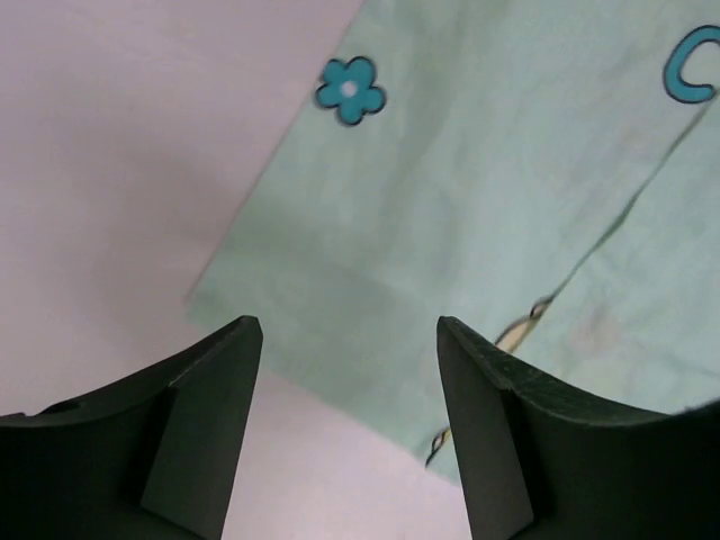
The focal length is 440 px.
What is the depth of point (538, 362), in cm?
19.3
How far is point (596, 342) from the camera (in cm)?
19.1
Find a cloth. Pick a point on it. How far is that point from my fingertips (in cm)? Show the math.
Where the fingertips would meet: pixel (345, 324), depth ≈ 14.9 cm
Cloth: pixel (474, 140), depth ≈ 17.0 cm
Ahead = object depth − fingertip depth = 17.0 − 14.9 = 2.1 cm
Right of the fingertips ≈ 4.9 cm
Down from the fingertips ≈ -6.9 cm
Straight-line distance = √(ahead² + right² + down²) = √(2.1² + 4.9² + (-6.9)²) = 8.7 cm
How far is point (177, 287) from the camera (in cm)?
18.5
